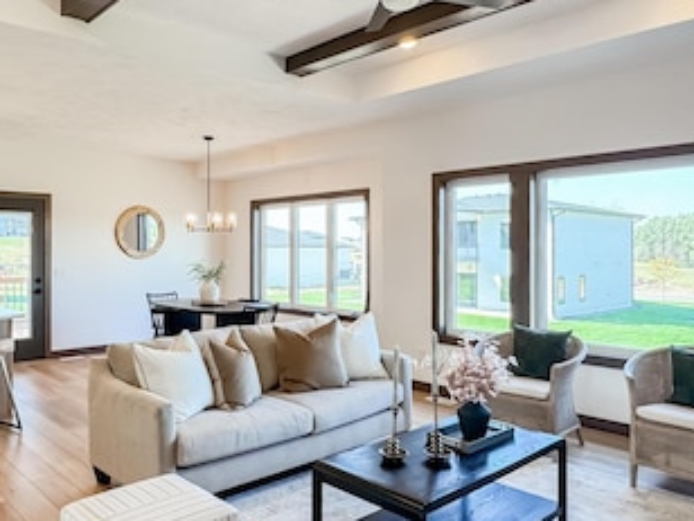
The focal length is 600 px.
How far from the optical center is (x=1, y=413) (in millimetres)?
4737

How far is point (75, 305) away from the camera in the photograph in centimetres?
758

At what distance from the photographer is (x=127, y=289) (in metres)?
8.13

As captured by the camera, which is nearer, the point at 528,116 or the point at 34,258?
the point at 528,116

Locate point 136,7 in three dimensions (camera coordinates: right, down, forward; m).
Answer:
(-1.42, -1.69, 3.83)

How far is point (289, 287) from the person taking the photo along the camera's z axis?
27.0 ft

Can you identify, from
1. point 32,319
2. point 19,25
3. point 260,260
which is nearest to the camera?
point 19,25

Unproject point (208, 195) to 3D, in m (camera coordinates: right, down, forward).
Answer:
(-2.14, -1.00, 8.89)

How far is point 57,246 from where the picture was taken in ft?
24.3

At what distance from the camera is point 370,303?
6746 millimetres

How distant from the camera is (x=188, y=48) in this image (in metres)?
4.21

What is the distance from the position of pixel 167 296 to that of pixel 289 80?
3.98 meters

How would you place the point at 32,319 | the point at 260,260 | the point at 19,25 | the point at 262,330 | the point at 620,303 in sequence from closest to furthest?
the point at 19,25
the point at 262,330
the point at 620,303
the point at 32,319
the point at 260,260

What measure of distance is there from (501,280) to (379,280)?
139cm

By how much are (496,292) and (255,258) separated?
13.2 feet

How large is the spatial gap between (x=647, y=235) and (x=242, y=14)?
3515mm

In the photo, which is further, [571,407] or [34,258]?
[34,258]

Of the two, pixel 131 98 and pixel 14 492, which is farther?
pixel 131 98

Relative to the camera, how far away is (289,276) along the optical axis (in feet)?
27.0

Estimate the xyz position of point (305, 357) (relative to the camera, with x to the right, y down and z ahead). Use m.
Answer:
(-0.30, 0.64, 4.06)

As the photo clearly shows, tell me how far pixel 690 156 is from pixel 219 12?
11.5ft

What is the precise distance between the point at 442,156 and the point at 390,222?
919 millimetres

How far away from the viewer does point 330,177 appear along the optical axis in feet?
23.9
